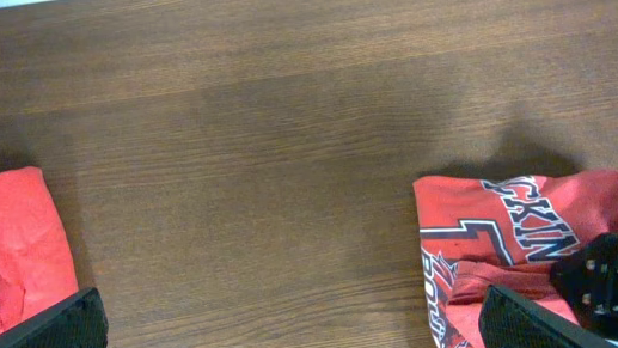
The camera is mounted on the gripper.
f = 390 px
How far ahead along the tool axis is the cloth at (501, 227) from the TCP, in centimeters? Close to 21 centimeters.
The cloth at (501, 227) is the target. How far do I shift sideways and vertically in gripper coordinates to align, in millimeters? Move 180 millimeters to the right and 122 millimeters down.
